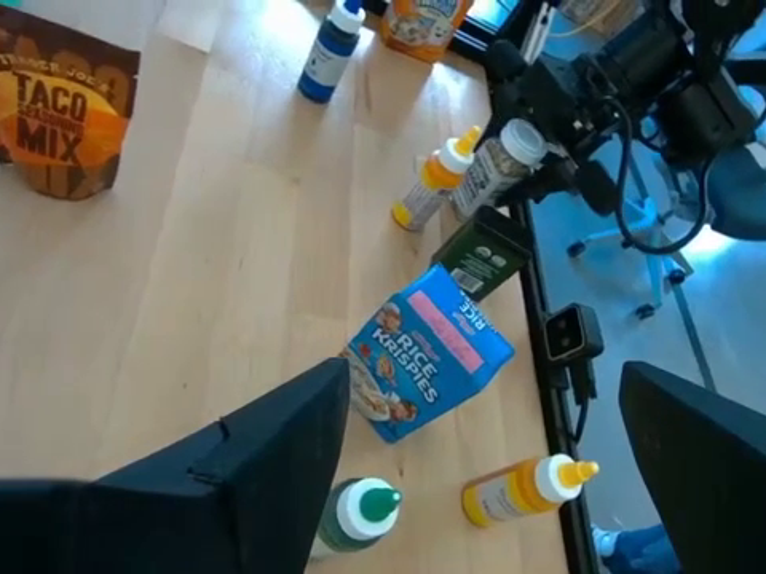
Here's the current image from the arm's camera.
Input: Is the strip of image to the left of the taco mix packet @ (53, 78) narrower than the strip to its right?
Output: yes
Input: Would nudging the taco mix packet @ (53, 78) leftward in the camera's view give it more room from the cap @ (521, 137)?
Output: yes
Input: Suppose you list the objects from nearest to farthest relative to the camera. Is the taco mix packet @ (53, 78) listed later than the cap @ (521, 137)?
Output: no
